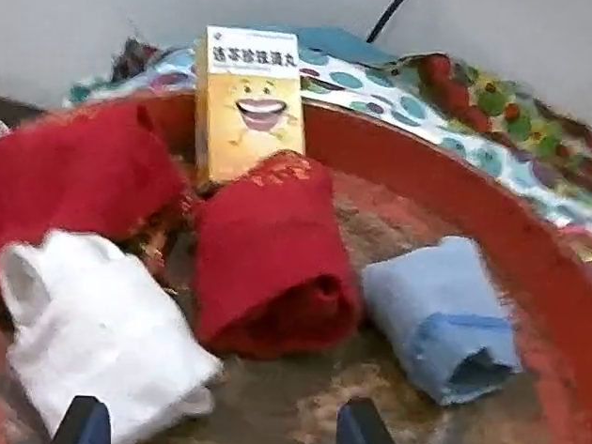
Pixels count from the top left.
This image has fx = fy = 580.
Suppose the white rolled sock near <105, 330> is rotated so it points at the blue rolled sock near <444, 316>. Does it then point right or left in the camera's view? Right
If I flick the blue rolled sock near <444, 316> sideways toward whichever left-or-right border of the image is closest, does it go left or right? Right
